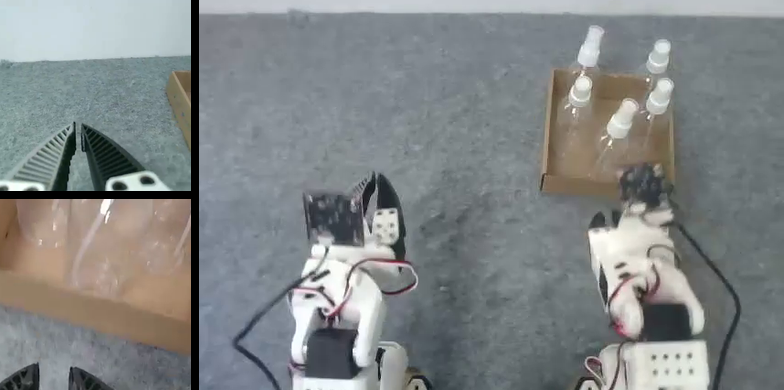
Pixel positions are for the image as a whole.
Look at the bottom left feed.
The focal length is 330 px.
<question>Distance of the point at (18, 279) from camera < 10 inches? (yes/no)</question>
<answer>Yes</answer>
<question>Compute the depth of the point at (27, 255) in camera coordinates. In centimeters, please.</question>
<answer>Estimated at 26 centimeters.</answer>
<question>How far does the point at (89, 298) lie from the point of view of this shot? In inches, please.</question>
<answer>Close to 7 inches.</answer>
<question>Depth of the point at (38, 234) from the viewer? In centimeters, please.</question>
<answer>Looks like 26 centimeters.</answer>
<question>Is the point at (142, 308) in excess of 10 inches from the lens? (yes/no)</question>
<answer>No</answer>
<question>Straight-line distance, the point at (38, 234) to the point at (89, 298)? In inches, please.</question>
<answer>They're about 4 inches apart.</answer>
